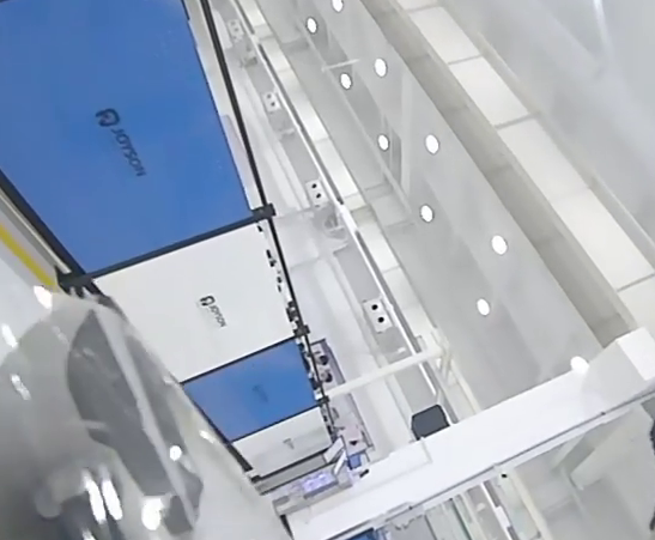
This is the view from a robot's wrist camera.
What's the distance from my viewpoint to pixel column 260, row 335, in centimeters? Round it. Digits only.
404
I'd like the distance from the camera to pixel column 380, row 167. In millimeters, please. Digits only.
8320
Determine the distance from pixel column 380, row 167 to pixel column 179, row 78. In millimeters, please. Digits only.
6055
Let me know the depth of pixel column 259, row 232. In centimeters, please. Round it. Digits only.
331
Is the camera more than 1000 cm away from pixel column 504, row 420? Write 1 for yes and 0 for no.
0
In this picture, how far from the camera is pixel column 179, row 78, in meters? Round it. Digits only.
2.46
